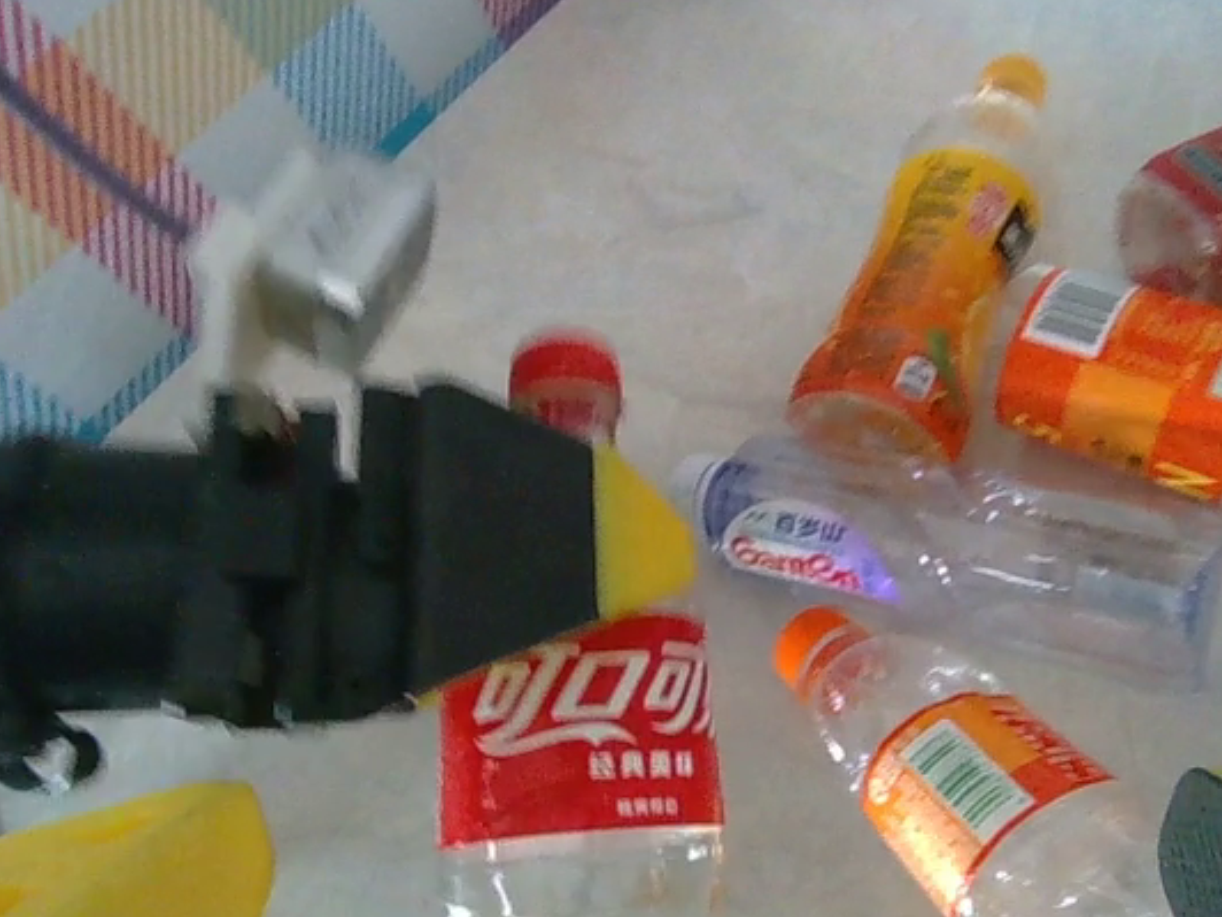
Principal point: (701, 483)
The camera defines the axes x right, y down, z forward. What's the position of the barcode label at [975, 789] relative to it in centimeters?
6.6, 7.4, 21.6
